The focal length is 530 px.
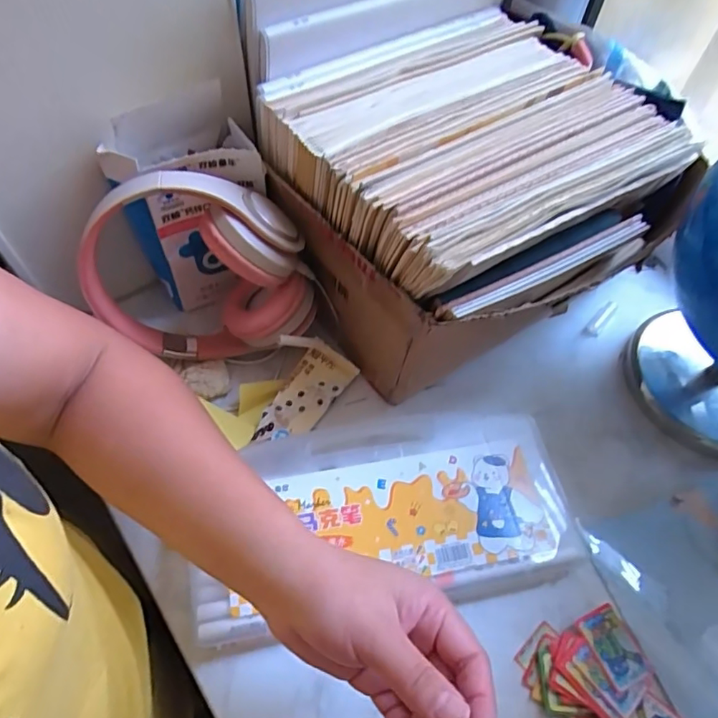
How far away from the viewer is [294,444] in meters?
0.431

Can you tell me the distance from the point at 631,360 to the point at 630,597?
0.220m

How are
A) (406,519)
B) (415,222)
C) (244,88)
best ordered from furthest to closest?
(244,88), (406,519), (415,222)

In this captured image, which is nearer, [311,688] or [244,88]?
[311,688]

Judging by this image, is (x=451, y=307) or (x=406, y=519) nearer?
(x=451, y=307)

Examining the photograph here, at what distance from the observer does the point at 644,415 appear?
1.619ft

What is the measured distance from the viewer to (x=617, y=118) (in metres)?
0.426

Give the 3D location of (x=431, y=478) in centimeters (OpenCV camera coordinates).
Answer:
(5.7, 9.4, 41.7)

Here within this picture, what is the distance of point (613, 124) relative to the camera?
42.3 cm

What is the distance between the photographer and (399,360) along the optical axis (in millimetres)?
431

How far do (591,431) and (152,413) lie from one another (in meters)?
0.372

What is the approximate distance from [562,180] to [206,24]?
0.297 m

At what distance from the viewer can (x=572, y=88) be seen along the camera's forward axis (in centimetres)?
44.1

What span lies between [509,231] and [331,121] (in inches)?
6.31

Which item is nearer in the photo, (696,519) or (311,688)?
(311,688)

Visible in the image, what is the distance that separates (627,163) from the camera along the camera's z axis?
0.392 meters

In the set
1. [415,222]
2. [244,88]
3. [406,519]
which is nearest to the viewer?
[415,222]

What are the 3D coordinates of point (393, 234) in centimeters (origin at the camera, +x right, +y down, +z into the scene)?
(2.3, -8.3, 35.6)

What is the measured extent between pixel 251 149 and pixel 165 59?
123mm

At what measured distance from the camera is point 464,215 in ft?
1.159

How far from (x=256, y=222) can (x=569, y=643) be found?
1.244ft

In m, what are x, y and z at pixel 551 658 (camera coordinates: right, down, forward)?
(0.135, 0.210, 0.374)

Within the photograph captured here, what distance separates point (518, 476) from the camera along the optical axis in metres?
0.424
